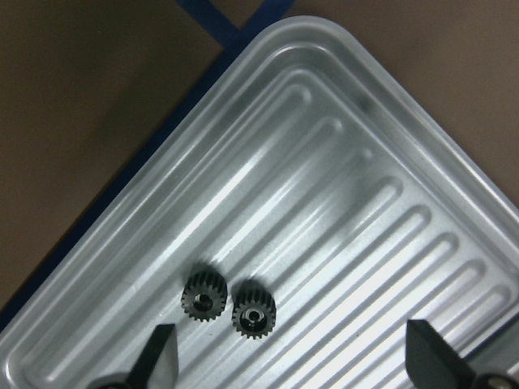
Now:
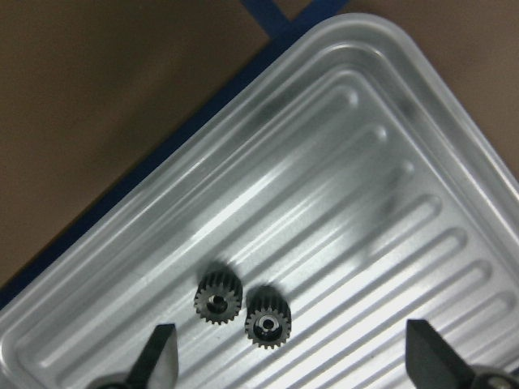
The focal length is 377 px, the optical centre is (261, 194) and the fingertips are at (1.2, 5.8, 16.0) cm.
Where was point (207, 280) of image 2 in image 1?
[191, 281]
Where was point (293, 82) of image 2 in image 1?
[249, 85]
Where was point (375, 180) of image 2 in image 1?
[338, 169]
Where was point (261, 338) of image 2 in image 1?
[249, 330]
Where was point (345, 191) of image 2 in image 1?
[311, 183]
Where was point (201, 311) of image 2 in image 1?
[189, 311]
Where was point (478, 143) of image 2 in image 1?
[427, 124]
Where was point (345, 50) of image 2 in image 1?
[294, 51]
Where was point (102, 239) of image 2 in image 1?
[89, 253]
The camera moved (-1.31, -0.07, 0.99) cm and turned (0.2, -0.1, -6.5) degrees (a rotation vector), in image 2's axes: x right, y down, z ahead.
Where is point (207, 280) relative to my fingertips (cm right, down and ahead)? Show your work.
Same point in image 1: (191, 281)
Lens distortion: small
Corrected for the turn = (191, 281) rotated by (-0.2, 0.1, 6.5) degrees = (182, 274)
Disparity in x = 182 − 207 = -25 px
Pixels from centre = 182 − 261 = -79 px
Depth = (focal length × move right − pixels from centre × move ahead) / disparity = (377 × (-1.31) − (-79) × 0.99) / (-25) = (-493.87 − (-78.21)) / (-25) = -415.66 / (-25) = 16.6 cm
Right of the camera = (x − centre x) × depth / focal length = (207 − 261) × 16.6 / 377 = -2.4 cm
Down from the camera = (y − centre y) × depth / focal length = (280 − 194) × 16.6 / 377 = 3.8 cm
From the fingertips = (right, down, depth) − fingertips = (-2.4, 3.8, 16.6) − (1.2, 5.8, 16.0) = (-3.6, -2.0, 0.6) cm
Would closing now pinch that exact spot? no
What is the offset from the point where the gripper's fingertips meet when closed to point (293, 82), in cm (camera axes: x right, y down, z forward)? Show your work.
Same point in image 1: (249, 85)
Lens distortion: small
Corrected for the turn = (249, 85) rotated by (-0.2, 0.1, 6.5) degrees = (262, 86)
Disparity in x = 262 − 293 = -31 px
Pixels from centre = 262 − 261 = 1 px
Depth = (focal length × move right − pixels from centre × move ahead) / disparity = (377 × (-1.31) − 1 × 0.99) / (-31) = (-493.87 − 0.99) / (-31) = -494.86 / (-31) = 16.0 cm
Right of the camera = (x − centre x) × depth / focal length = (293 − 261) × 16.0 / 377 = 1.4 cm
Down from the camera = (y − centre y) × depth / focal length = (82 − 194) × 16.0 / 377 = -4.8 cm
From the fingertips = (right, down, depth) − fingertips = (1.4, -4.8, 16.0) − (1.2, 5.8, 16.0) = (0.2, -10.6, 0.0) cm
Would closing now pinch that exact spot? no
